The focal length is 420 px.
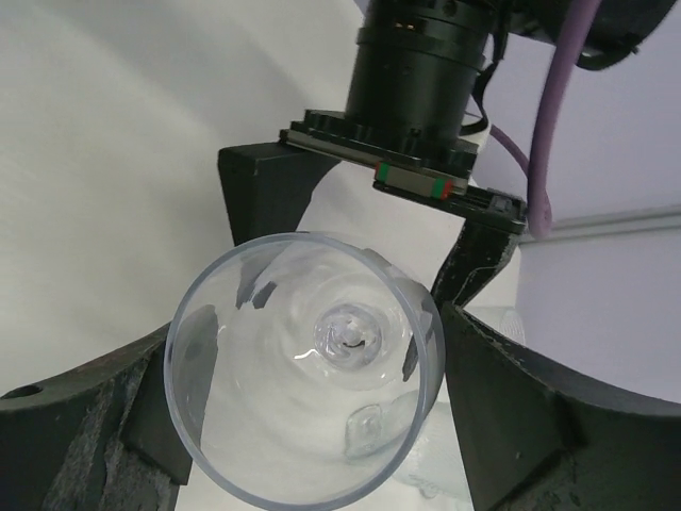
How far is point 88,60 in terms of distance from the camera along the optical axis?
23.1 cm

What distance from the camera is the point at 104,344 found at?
22.5 centimetres

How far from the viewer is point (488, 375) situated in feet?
0.339

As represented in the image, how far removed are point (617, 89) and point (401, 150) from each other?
486 mm

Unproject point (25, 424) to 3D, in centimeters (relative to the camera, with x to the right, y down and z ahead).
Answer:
(-4.3, 2.3, 5.7)

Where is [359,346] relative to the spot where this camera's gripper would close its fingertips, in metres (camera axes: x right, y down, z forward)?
(0.011, 0.013, 0.009)

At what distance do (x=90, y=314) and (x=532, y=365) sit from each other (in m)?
0.219

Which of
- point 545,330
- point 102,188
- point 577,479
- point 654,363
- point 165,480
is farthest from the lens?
point 545,330

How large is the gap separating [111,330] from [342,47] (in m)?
0.328

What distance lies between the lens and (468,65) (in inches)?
6.87

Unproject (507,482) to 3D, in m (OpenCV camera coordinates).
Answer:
(0.038, 0.051, 0.093)

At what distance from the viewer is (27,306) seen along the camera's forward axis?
201mm

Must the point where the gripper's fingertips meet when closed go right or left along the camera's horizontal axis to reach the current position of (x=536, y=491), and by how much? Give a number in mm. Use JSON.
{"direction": "right", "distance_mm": 42}

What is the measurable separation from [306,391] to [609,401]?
0.105 meters

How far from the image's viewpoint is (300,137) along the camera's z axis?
18.2 cm

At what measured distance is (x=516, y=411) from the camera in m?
0.088

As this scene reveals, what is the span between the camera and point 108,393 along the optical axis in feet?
0.254

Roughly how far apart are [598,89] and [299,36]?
0.383 metres

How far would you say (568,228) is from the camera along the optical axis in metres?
0.731

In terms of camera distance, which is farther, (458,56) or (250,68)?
(250,68)

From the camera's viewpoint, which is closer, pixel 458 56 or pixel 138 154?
pixel 458 56

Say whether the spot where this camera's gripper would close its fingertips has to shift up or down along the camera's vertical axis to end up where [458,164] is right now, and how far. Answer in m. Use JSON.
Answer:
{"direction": "up", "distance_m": 0.057}

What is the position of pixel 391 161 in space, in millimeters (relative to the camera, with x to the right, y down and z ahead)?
(20, -38, 163)

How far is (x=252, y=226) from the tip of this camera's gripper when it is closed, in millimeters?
71

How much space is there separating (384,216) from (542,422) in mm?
364

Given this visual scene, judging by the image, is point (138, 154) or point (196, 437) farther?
point (138, 154)

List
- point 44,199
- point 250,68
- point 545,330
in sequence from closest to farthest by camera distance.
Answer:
point 44,199, point 250,68, point 545,330
